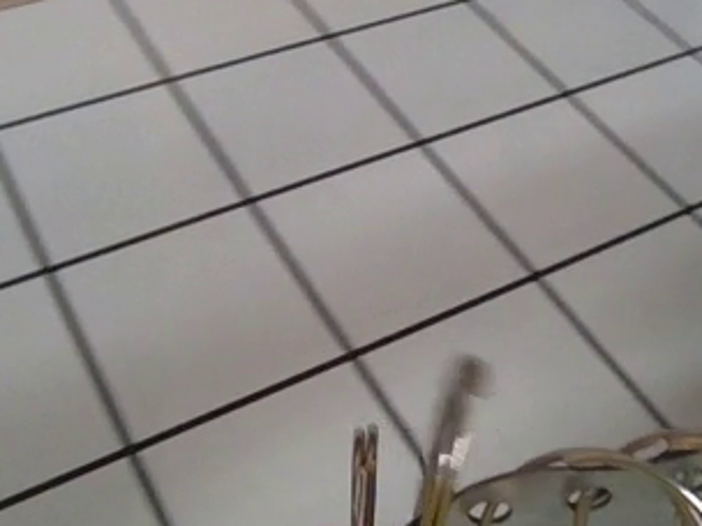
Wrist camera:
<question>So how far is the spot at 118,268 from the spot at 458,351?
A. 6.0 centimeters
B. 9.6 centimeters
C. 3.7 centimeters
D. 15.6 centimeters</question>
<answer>D</answer>
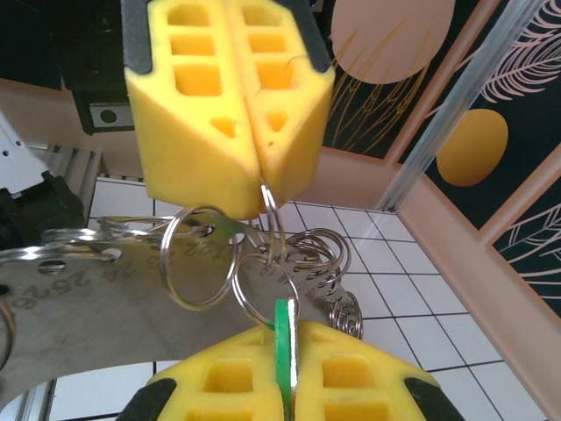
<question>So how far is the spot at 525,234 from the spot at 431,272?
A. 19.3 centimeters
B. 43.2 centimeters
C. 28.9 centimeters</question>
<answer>A</answer>
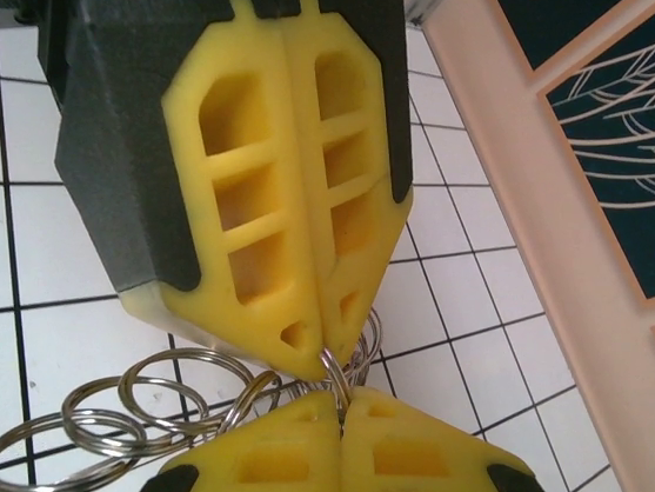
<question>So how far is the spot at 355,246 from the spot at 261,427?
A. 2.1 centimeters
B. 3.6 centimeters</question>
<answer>B</answer>
